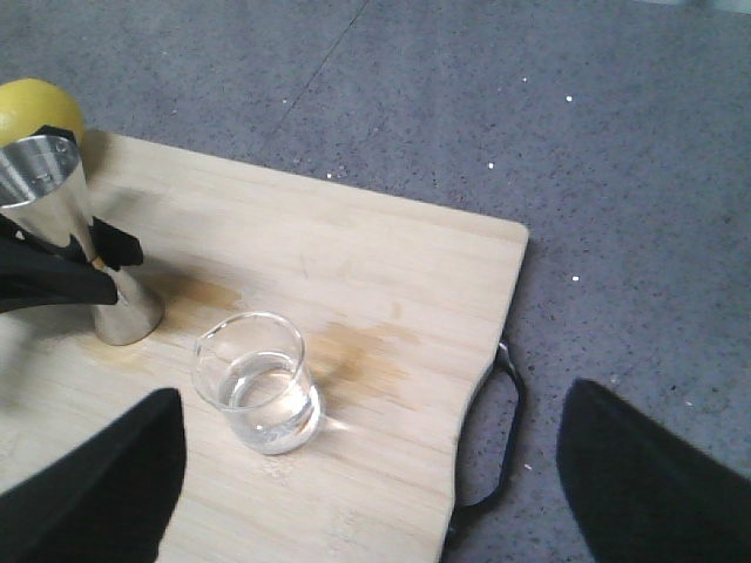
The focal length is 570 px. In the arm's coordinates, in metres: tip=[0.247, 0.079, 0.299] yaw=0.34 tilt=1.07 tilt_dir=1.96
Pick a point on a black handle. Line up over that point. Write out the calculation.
Black handle: at (465, 515)
Going straight down, the gripper lands: below the picture
Offset right in the picture: about 0.021 m
Offset up in the picture: about 0.033 m
Picture right, in the arm's axes = (cos(yaw), sin(yaw)) = (cos(0.34), sin(0.34)) = (0.943, 0.333)
Picture up, in the arm's axes = (-sin(yaw), cos(yaw)) = (-0.333, 0.943)
Move = offset right * picture right + offset up * picture up = 0.021 * (0.943, 0.333) + 0.033 * (-0.333, 0.943) = (0.009, 0.038) m
Goal = tip + move = (0.247, 0.079) + (0.009, 0.038) = (0.256, 0.117) m
Length of the move = sqrt(0.009^2 + 0.038^2) = 0.039 m
Already lined up (within 0.02 m)? 0.039 >= 0.02, so no
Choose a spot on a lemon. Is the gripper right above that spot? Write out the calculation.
Lemon: at (32, 102)
Going straight down, the gripper lands: below the picture
Offset right in the picture: about -0.231 m
Offset up in the picture: about 0.282 m
Picture right, in the arm's axes = (cos(yaw), sin(yaw)) = (cos(0.34), sin(0.34)) = (0.943, 0.333)
Picture up, in the arm's axes = (-sin(yaw), cos(yaw)) = (-0.333, 0.943)
Move = offset right * picture right + offset up * picture up = -0.231 * (0.943, 0.333) + 0.282 * (-0.333, 0.943) = (-0.312, 0.189) m
Goal = tip + move = (0.247, 0.079) + (-0.312, 0.189) = (-0.065, 0.268) m
Length of the move = sqrt((-0.312)^2 + 0.189^2) = 0.365 m
Lined up (within 0.02 m)? 0.365 >= 0.02, so no
